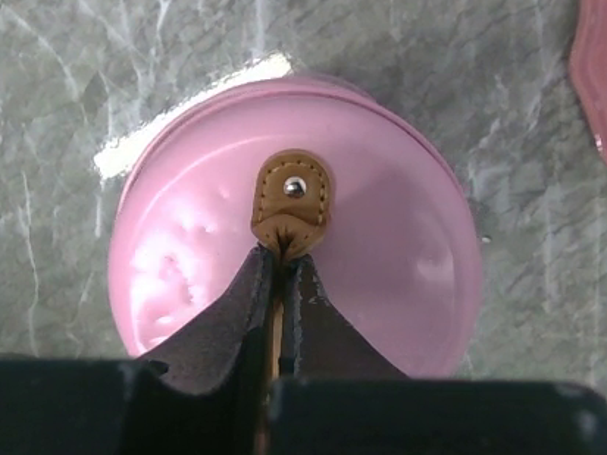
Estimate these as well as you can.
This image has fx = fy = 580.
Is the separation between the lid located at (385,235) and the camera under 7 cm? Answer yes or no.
No.
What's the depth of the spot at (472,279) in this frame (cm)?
I'd estimate 15.6 cm.
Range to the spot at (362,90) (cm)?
31.6 cm or so.
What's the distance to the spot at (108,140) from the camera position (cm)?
The spot at (108,140) sits about 33.2 cm away.
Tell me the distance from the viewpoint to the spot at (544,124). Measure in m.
Looks like 0.315 m.
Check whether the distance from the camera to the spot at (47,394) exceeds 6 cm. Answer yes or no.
No.
